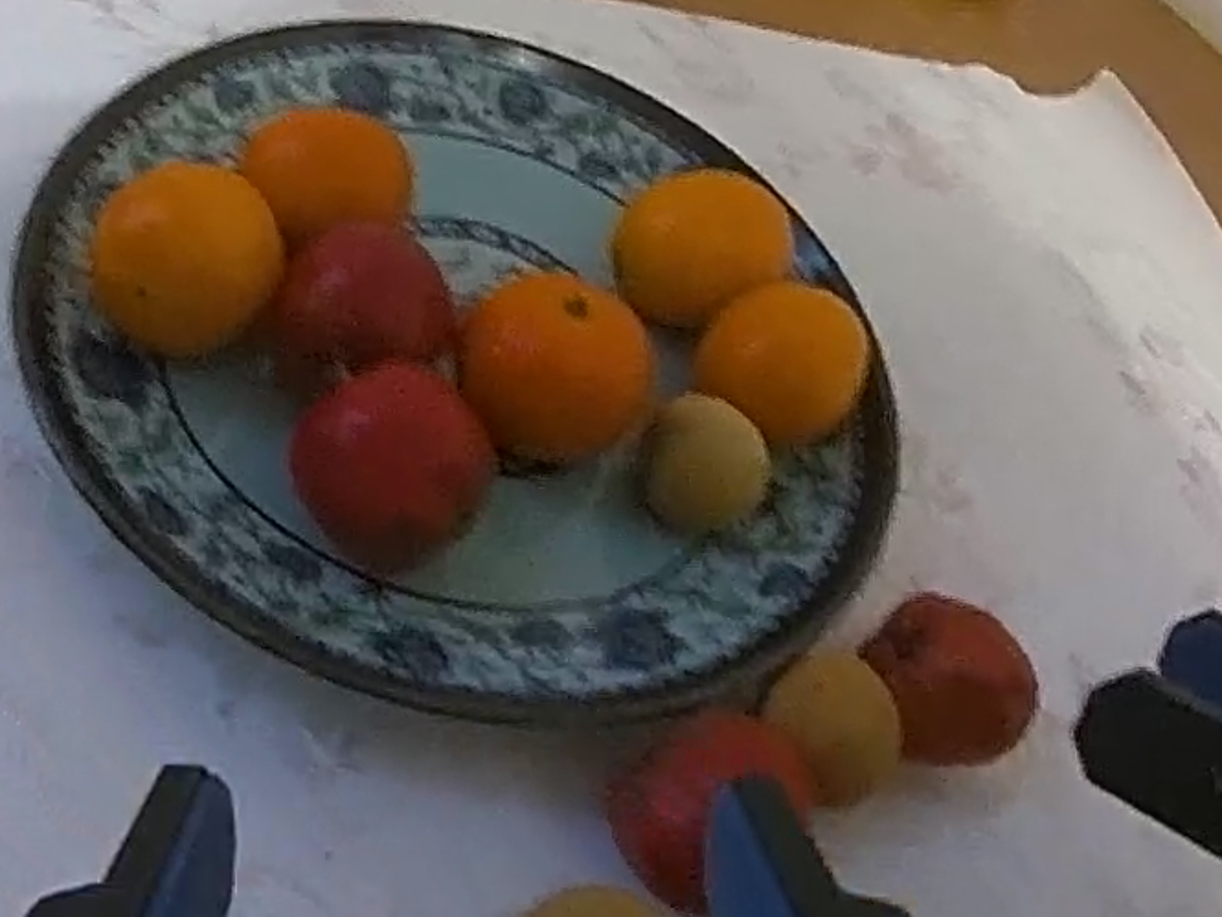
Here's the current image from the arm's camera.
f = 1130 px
The real width of the round orange at (x=188, y=258) is roughly 3 cm.
From the viewpoint of this photo, the round orange at (x=188, y=258) is 18 cm away.
The estimated depth of the blue-patterned plate from the camera is 19 cm.
